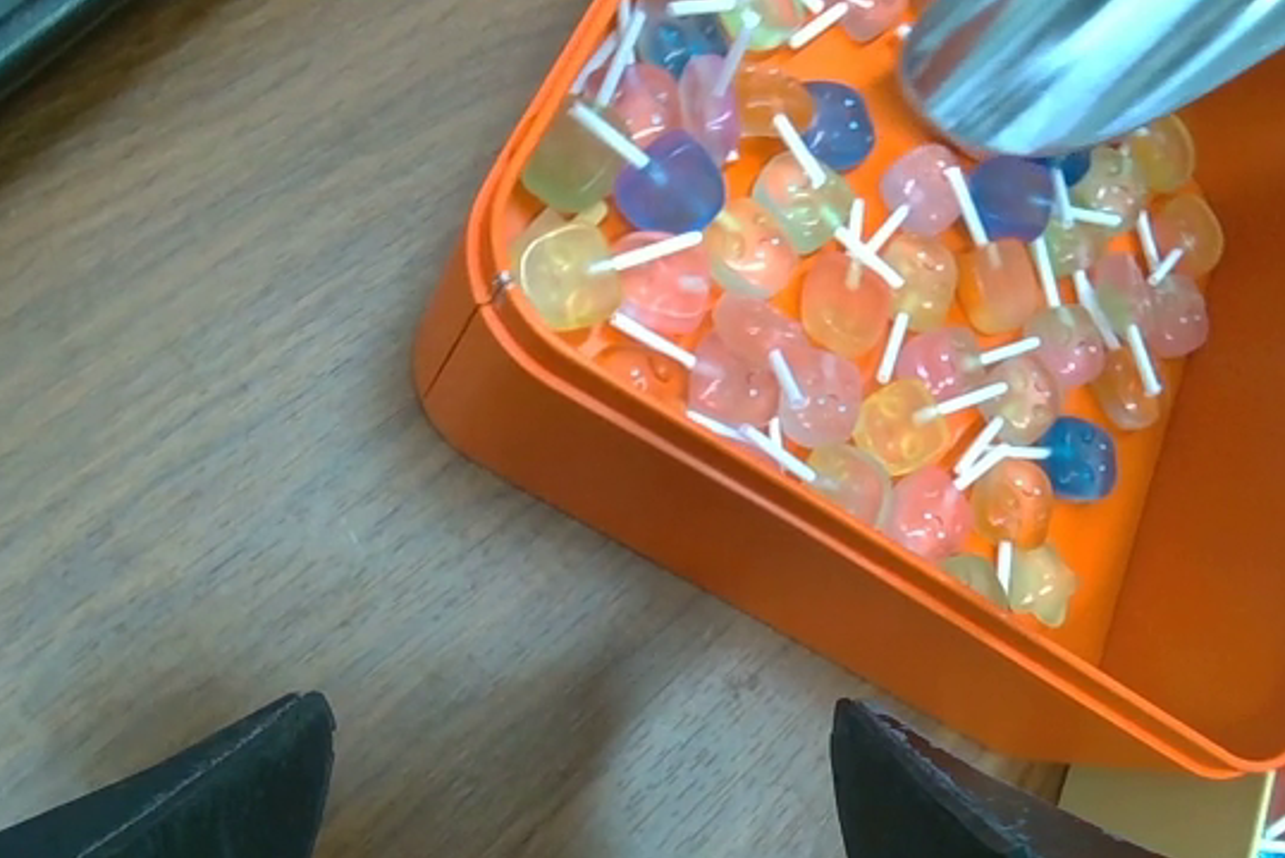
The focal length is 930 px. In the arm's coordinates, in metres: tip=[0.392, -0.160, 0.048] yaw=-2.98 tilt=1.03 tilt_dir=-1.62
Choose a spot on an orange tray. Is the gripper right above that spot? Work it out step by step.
Orange tray: at (1185, 658)
Going straight down, the gripper lands at: (526, 716)
Gap right in the image ≈ 0.146 m
Gap up in the image ≈ 0.013 m
Image right, in the arm's axes = (cos(yaw), sin(yaw)) = (cos(-2.98), sin(-2.98)) = (-0.987, -0.161)
Image up, in the arm's axes = (-sin(yaw), cos(yaw)) = (0.161, -0.987)
Move = gap right × image right + gap up × image up = 0.146 × (-0.987, -0.161) + 0.013 × (0.161, -0.987) = (-0.142, -0.036) m
New position = tip + move = (0.392, -0.160) + (-0.142, -0.036) = (0.250, -0.196) m
Length of the move = √((-0.142)² + (-0.036)²) = 0.146 m
Lined up (within 0.02 m)? 0.146 ≥ 0.02, so no
